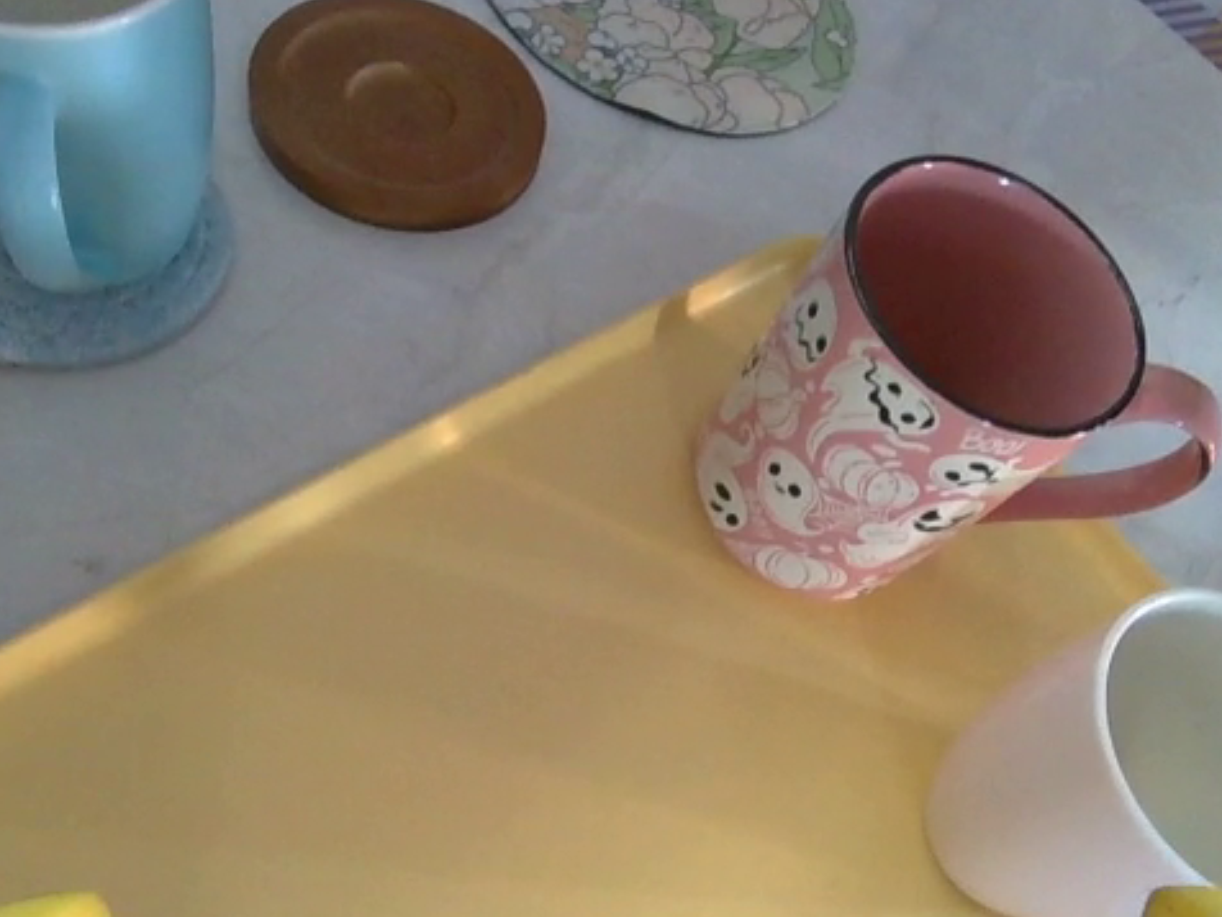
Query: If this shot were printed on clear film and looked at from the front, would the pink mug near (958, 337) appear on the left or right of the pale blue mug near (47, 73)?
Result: right
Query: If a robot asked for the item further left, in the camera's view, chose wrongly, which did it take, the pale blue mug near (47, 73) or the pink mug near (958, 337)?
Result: the pink mug
